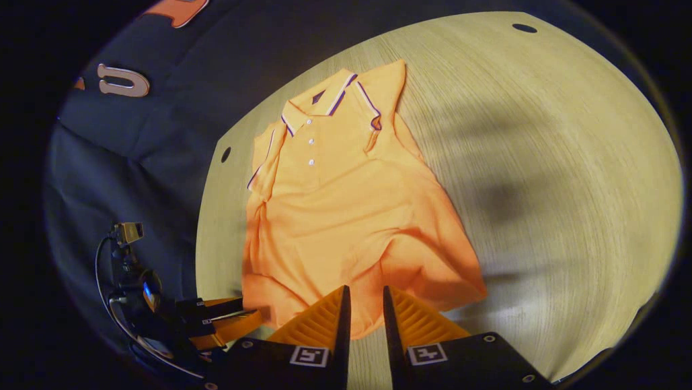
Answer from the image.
### which one closer to camera, pixel (x=235, y=90) or pixel (x=355, y=78)?
Pixel (x=355, y=78).

### Need to know if pixel (x=479, y=304) is further from the camera than pixel (x=253, y=289). (yes/no)
No.

### From where this photo was taken, how far away is pixel (x=382, y=118) in metres?
0.240m.

### So is pixel (x=459, y=104) further from the camera than 0.09m, would you say? (yes/no)
Yes.

### Estimate, in the real 3D scene, the distance from pixel (x=253, y=289) to pixel (x=479, y=304). Use metres.
0.284m.

### Say the depth of pixel (x=454, y=342). Use metres.
0.060m.

### how far apart pixel (x=454, y=342) and pixel (x=235, y=90)
Use metres.
0.678m.

